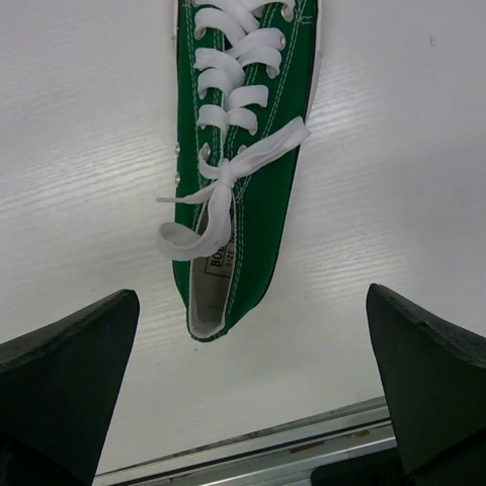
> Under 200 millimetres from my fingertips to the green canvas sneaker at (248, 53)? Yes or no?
Yes.
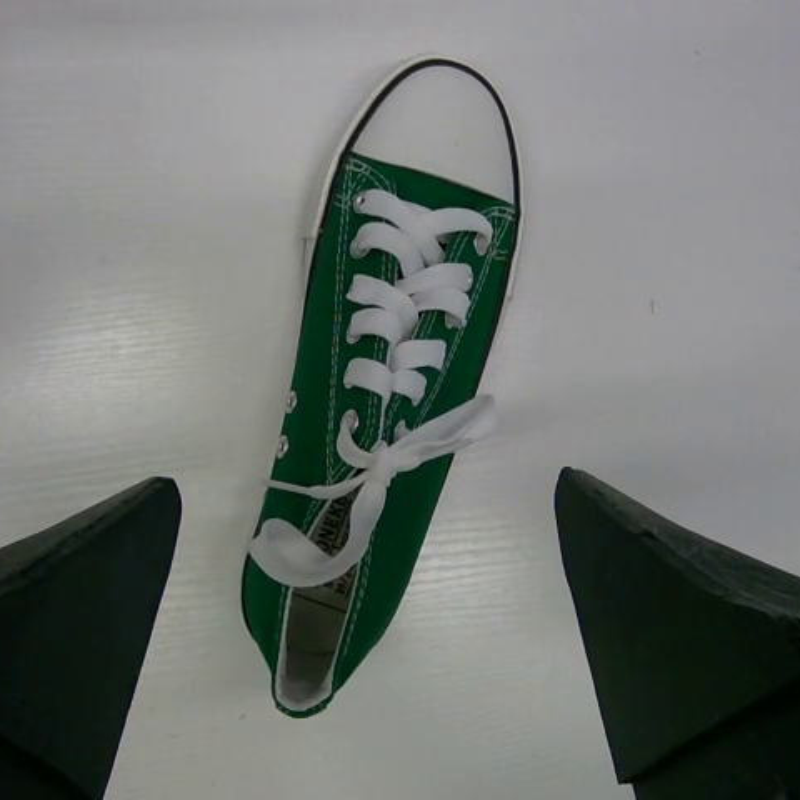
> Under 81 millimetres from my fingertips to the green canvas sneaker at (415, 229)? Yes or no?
No.
